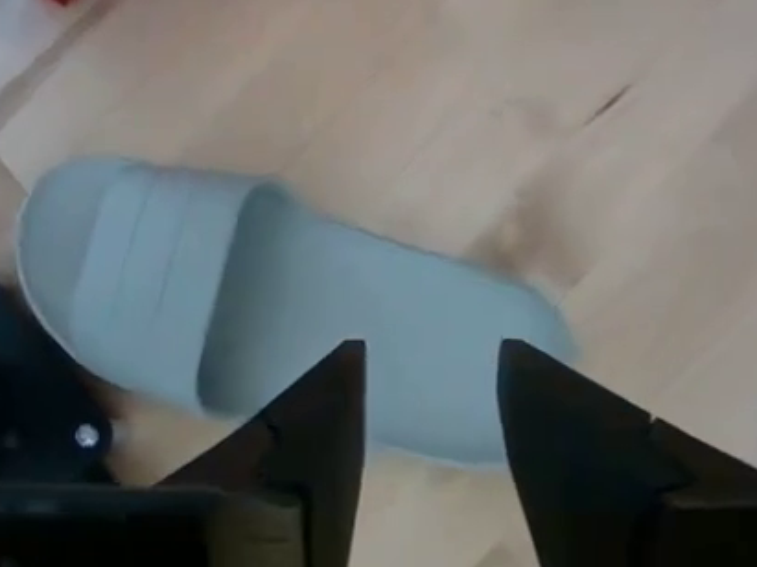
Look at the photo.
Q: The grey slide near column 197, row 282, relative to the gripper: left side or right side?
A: left
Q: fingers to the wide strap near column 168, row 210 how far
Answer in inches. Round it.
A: 6
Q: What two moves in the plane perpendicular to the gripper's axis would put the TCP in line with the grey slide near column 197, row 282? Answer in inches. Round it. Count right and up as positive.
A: -3, -1
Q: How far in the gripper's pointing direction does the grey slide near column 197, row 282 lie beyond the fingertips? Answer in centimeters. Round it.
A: 11
